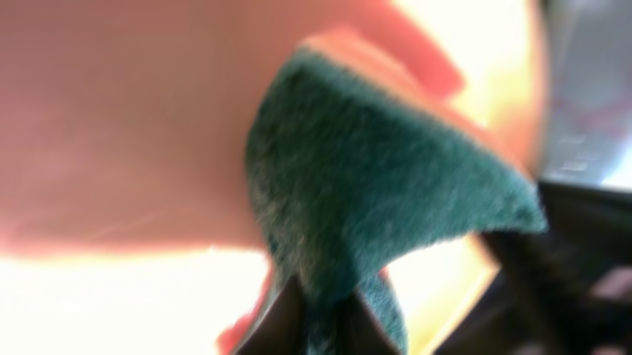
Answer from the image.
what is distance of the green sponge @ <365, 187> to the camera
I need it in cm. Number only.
9.8
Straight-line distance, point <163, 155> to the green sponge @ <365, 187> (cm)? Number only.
5.7
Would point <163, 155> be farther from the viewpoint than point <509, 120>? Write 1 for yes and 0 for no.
0
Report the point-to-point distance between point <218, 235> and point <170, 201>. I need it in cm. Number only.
1.7
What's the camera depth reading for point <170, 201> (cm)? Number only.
8.4
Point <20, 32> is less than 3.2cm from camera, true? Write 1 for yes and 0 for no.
0
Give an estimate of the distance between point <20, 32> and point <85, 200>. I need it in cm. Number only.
3.7
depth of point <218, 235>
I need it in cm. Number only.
9.4
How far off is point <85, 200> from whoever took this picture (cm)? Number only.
7.6
